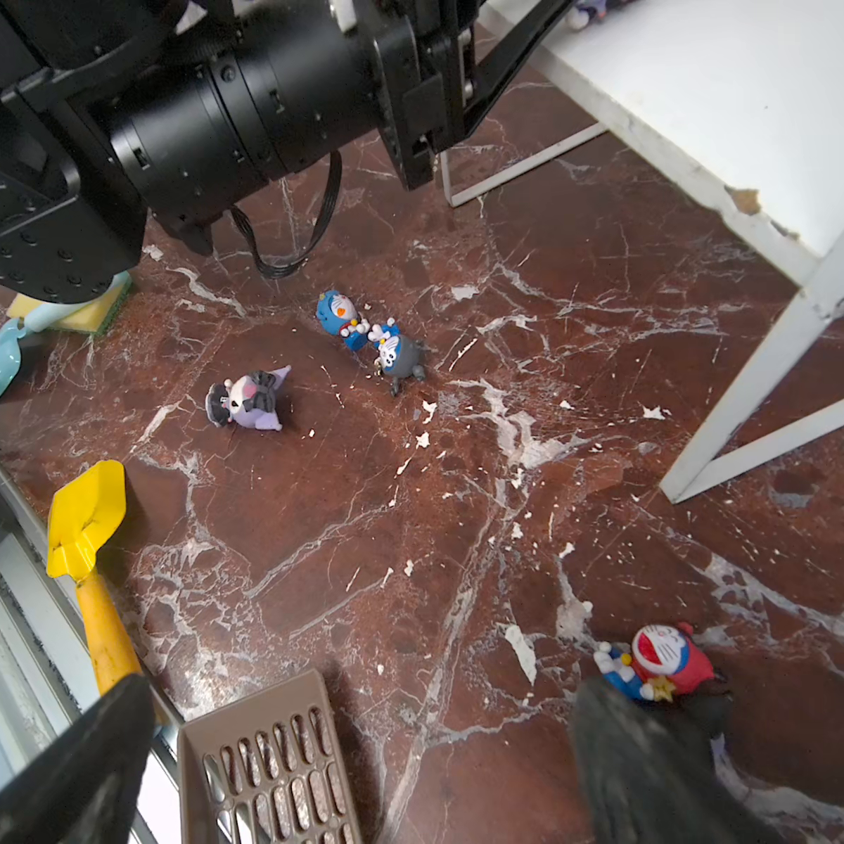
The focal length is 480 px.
Starting a slow upward pan at the bottom of the picture, which would a viewer see before the other: the red-headed blue figurine at (662, 659) or the blue-headed figurine at (340, 311)?
the red-headed blue figurine
To get the red-headed blue figurine at (662, 659) sharp after focusing on the blue-headed figurine at (340, 311), would the focus have to move farther out?
no
With fake shallow focus locked on the nearest part of the scene, which of the blue-headed figurine at (340, 311) or the red-headed blue figurine at (662, 659) would look softer?
the blue-headed figurine
Should a gripper that must stay clear of the blue-headed figurine at (340, 311) avoid moving left from the red-headed blue figurine at (662, 659), as seen by the camera?
yes
If the red-headed blue figurine at (662, 659) were pushed a little toward the left edge of the frame, would it get farther from the centre?
no
